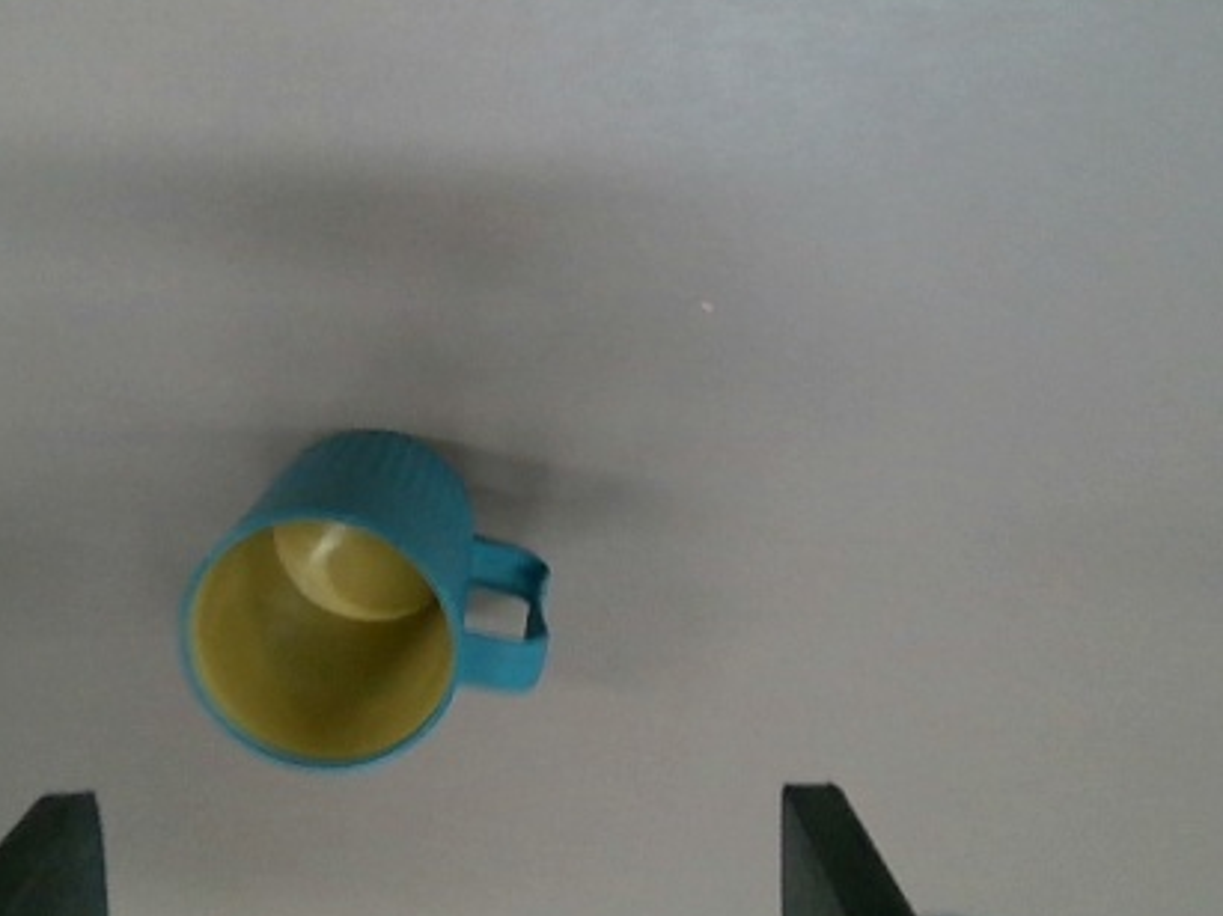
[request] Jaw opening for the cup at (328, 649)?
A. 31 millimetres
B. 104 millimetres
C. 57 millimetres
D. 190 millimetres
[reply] B
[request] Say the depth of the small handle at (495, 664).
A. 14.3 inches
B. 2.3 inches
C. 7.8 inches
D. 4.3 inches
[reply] A
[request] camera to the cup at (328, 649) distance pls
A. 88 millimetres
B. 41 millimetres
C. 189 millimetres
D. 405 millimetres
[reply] D
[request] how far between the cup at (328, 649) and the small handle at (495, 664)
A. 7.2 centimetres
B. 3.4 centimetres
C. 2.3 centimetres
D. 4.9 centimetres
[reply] A
